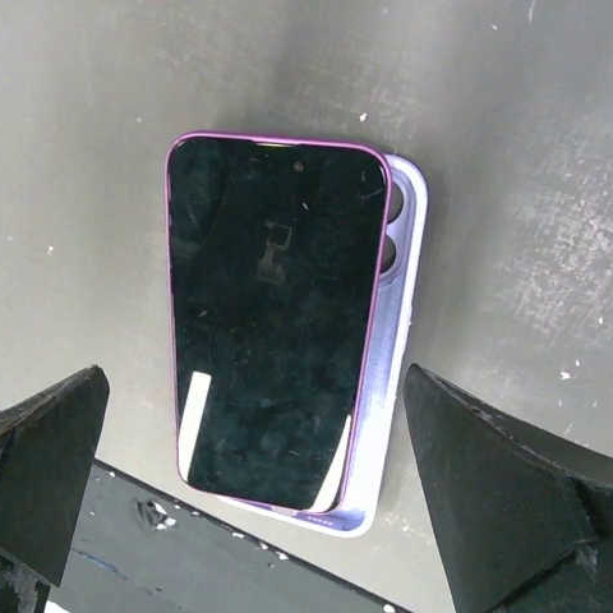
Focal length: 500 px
The phone at 277,220 — depth? A rough figure will do.
around 16 centimeters
What's the grasp width for the phone at 277,220? A rough figure will do.
around 7 centimeters
